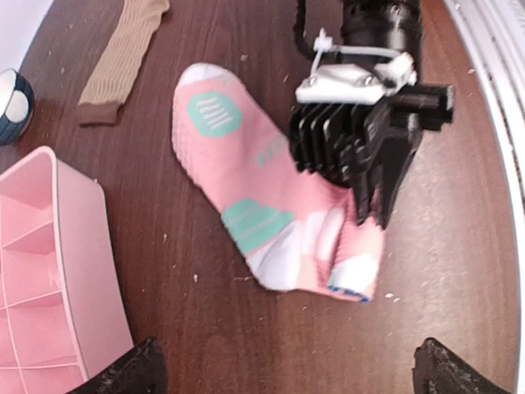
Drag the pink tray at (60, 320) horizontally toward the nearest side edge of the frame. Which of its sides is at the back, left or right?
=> Right
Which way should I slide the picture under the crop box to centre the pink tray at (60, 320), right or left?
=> Right
